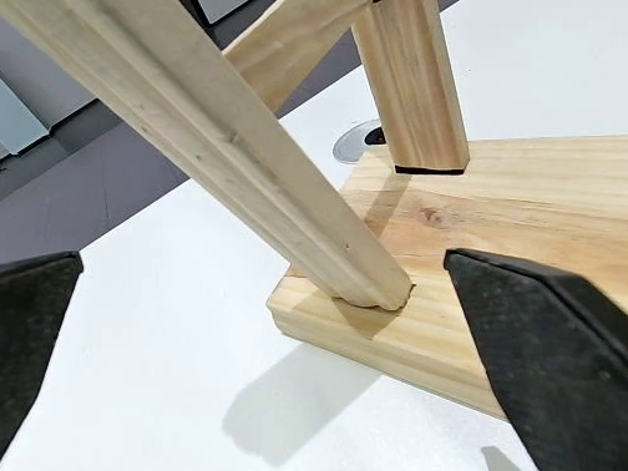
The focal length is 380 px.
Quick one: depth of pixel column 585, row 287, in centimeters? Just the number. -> 6.6
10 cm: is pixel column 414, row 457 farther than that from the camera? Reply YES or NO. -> YES
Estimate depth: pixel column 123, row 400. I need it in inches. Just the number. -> 9.0
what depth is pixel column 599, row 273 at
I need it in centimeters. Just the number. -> 15.3
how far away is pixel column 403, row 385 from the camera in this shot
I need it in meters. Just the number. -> 0.168
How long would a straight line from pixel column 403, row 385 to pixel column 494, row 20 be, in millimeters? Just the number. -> 428
